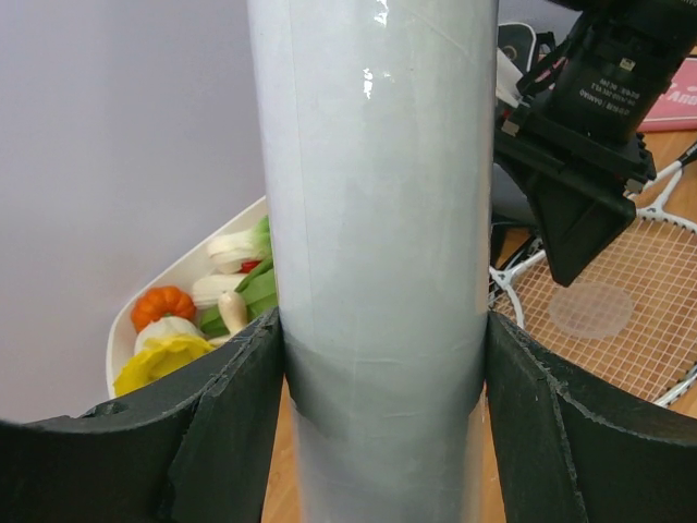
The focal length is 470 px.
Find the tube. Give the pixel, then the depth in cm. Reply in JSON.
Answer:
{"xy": [378, 196], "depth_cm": 9.8}

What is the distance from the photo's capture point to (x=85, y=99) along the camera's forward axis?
61.4 centimetres

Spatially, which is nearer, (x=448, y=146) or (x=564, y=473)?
(x=564, y=473)

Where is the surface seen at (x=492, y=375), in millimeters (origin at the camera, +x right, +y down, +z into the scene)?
(40, 31, 126)

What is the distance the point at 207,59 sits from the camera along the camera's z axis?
69.4 centimetres

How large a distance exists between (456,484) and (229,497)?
65 millimetres

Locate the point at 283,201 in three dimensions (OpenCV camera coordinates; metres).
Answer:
(-0.015, -0.014, 0.111)

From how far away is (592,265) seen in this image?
431 millimetres

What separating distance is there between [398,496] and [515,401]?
0.142ft

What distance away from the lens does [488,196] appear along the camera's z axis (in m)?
0.112

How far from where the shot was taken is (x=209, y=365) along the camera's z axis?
100 mm

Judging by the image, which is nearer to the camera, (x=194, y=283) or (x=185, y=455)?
(x=185, y=455)

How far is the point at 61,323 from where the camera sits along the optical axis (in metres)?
0.639

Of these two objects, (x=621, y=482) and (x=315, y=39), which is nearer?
(x=621, y=482)

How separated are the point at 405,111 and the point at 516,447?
0.259 feet

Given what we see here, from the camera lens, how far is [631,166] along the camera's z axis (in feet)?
0.831

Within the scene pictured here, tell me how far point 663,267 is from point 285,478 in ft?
1.290

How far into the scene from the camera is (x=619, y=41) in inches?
9.25
